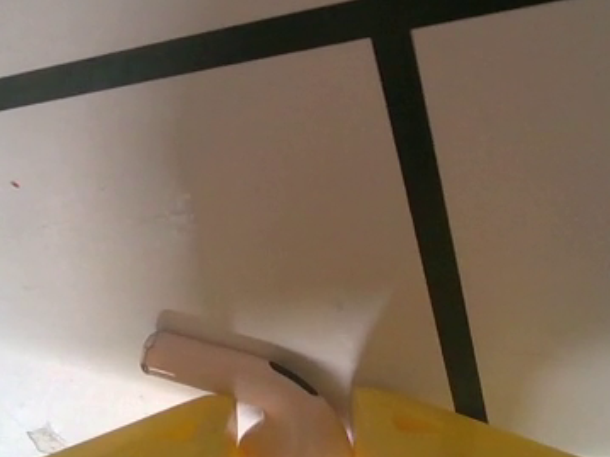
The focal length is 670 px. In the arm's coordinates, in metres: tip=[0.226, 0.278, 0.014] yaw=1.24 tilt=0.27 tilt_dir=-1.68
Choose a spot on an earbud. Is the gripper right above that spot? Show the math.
Earbud: at (296, 454)
Going straight down, the gripper lands at: (293, 427)
Gap right in the image ≈ 0.001 m
Gap up in the image ≈ -0.003 m
Image right, in the arm's axes = (cos(yaw), sin(yaw)) = (cos(1.24), sin(1.24)) = (0.325, 0.946)
Image up, in the arm's axes = (-sin(yaw), cos(yaw)) = (-0.946, 0.325)
Move = gap right * image right + gap up * image up = 0.001 * (0.325, 0.946) + (-0.003) * (-0.946, 0.325) = (0.003, 0.000) m
Goal = tip + move = (0.226, 0.278) + (0.003, 0.000) = (0.229, 0.278) m
Length of the move = sqrt(0.003^2 + 0.000^2) = 0.003 m
Lined up (within 0.02 m)? 0.003 < 0.02, so yes
